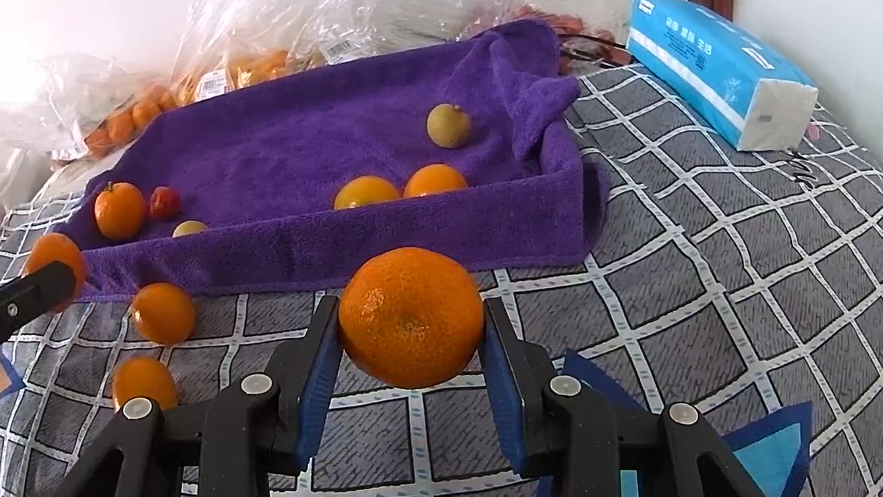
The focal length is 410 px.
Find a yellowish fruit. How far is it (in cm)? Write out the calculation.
Position in the image: (449, 126)
Edge pixels: (426, 126), (470, 126)
Size in the image = 470 - 426 = 44 px
Real size: about 2.8 cm
Depth = focal length * real size / size in the image = 410 * 2.8 / 44 = 26.1 cm
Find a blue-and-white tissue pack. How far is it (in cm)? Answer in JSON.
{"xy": [749, 90], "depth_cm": 17.2}
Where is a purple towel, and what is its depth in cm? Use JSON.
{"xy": [258, 162], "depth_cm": 29.0}
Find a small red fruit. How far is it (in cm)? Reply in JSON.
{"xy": [163, 200], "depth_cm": 24.4}
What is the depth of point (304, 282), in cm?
18.7
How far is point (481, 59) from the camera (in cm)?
30.4
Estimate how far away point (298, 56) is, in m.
0.36
